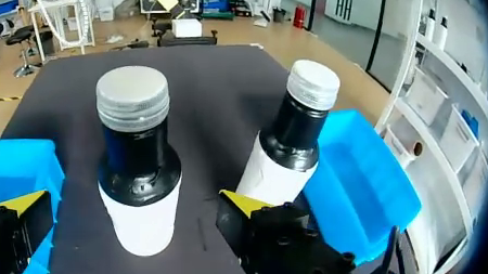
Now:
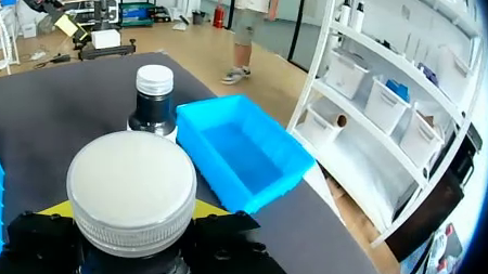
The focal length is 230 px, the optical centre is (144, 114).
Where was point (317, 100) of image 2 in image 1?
[396, 120]
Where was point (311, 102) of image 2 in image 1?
[391, 122]
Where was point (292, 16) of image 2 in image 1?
[371, 24]
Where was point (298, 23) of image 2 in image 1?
[378, 32]
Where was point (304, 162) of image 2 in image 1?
[410, 205]
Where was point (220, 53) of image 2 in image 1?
[301, 55]
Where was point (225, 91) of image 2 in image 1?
hidden
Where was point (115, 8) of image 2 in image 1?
out of view
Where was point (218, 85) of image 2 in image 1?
hidden
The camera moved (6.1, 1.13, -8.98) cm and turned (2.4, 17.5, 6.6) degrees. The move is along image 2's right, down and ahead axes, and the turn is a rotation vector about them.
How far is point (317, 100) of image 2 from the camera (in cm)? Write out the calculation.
In image 1: (396, 120)
Lens distortion: too large to triangulate
Depth by eye ≈ 133.3 cm
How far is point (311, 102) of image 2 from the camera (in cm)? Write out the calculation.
In image 1: (391, 122)
Lens distortion: too large to triangulate
Depth by eye ≈ 130.6 cm
